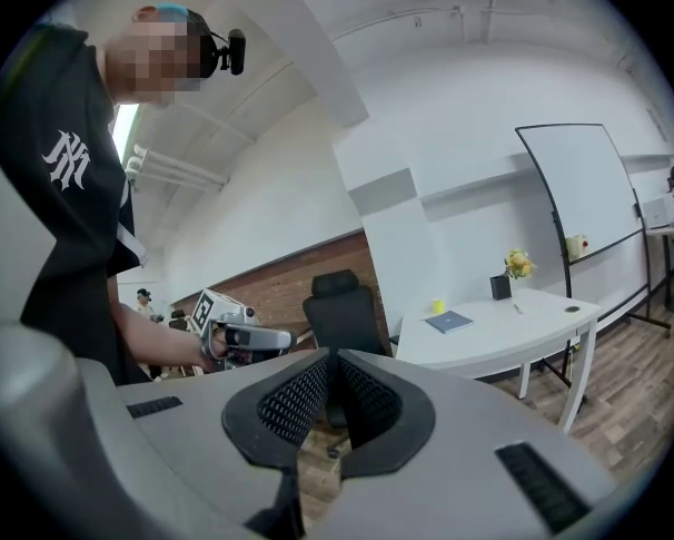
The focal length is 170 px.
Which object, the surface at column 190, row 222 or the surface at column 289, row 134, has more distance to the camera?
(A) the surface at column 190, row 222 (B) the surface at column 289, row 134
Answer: (A) the surface at column 190, row 222
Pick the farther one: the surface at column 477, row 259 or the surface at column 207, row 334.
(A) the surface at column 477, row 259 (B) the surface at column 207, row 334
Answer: (A) the surface at column 477, row 259
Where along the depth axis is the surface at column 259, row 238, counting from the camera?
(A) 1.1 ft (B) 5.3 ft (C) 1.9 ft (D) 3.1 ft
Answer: (B) 5.3 ft
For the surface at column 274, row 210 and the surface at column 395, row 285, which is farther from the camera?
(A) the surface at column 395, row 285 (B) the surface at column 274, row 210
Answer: (B) the surface at column 274, row 210
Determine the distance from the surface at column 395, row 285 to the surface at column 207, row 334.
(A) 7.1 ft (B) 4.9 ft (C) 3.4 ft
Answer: (C) 3.4 ft
